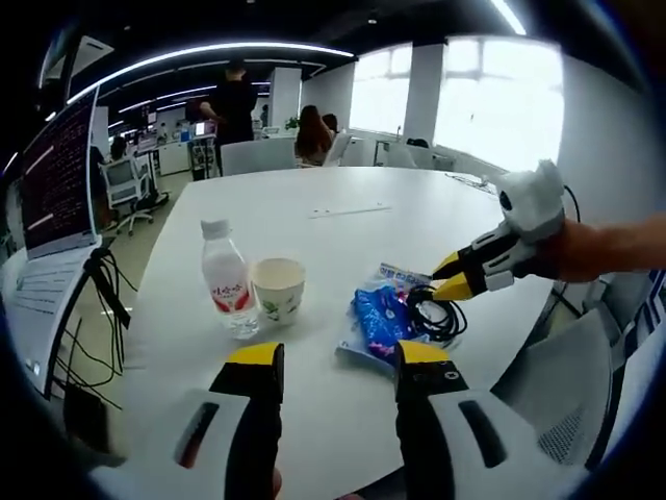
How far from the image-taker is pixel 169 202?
2611mm

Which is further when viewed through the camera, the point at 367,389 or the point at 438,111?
the point at 438,111

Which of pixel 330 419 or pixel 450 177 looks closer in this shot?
pixel 330 419

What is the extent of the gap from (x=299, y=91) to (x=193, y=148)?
11.037 feet

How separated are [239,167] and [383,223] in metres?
0.89

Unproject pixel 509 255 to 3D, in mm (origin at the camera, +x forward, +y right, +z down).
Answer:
(183, 182, 9)

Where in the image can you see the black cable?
[439,315]

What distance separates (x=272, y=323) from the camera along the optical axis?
29.7 centimetres

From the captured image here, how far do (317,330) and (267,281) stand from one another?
100 millimetres

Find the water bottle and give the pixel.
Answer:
(227, 279)

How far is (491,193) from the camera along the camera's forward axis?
1.29 meters

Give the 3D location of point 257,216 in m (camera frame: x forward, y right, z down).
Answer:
(0.595, -0.236, -0.091)

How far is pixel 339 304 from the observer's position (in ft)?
1.14

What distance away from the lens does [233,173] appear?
105.7 cm

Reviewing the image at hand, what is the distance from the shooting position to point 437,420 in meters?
0.04

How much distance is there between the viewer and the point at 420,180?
46.08 inches

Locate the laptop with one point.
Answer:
(58, 173)

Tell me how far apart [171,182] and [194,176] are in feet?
2.50

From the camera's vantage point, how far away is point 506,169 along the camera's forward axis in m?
1.87

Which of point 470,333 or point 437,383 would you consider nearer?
point 437,383
